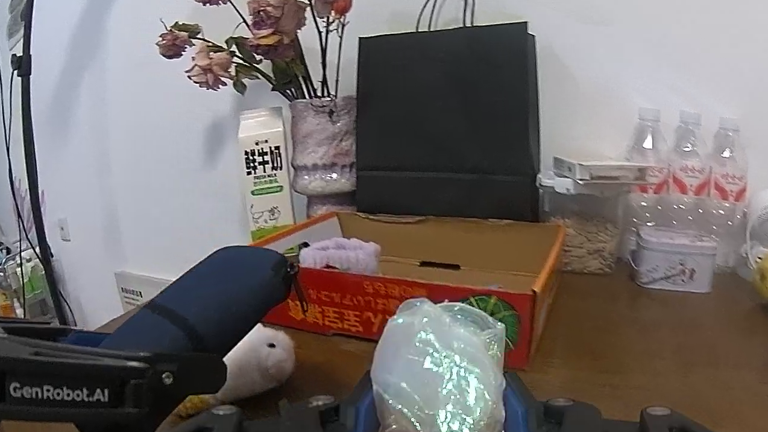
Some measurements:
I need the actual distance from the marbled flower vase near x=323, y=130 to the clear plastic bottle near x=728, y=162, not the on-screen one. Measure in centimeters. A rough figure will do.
58 cm
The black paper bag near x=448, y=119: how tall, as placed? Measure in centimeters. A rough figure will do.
31 cm
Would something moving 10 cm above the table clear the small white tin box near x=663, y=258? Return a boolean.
true
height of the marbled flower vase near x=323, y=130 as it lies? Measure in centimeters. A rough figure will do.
23 cm
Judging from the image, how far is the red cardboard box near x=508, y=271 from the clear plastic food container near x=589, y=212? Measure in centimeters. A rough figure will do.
13 cm
